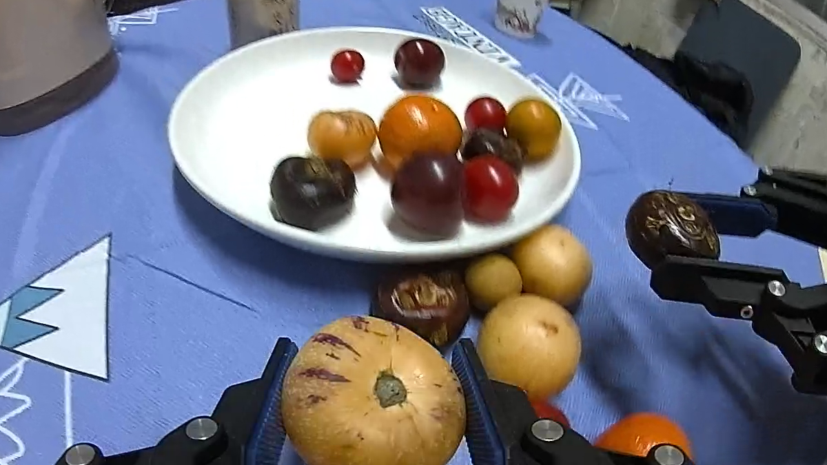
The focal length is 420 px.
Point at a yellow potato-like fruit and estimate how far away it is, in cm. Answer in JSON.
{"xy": [529, 344], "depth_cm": 14.8}
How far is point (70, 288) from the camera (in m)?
0.183
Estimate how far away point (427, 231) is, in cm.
20.2
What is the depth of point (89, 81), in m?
0.306
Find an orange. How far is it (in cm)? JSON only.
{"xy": [641, 435], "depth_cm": 12.2}
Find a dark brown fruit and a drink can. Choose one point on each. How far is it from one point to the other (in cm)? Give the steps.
Dark brown fruit: pixel (420, 304), depth: about 17.3 cm
Drink can: pixel (262, 3), depth: about 29.9 cm
Gap in the image plane: about 24.7 cm
Depth gap = 29.9 - 17.3 = 12.6 cm
Straight-line distance = sqrt(gap in the image plane^2 + depth gap^2) = sqrt(24.7^2 + 12.6^2) = 27.7 cm
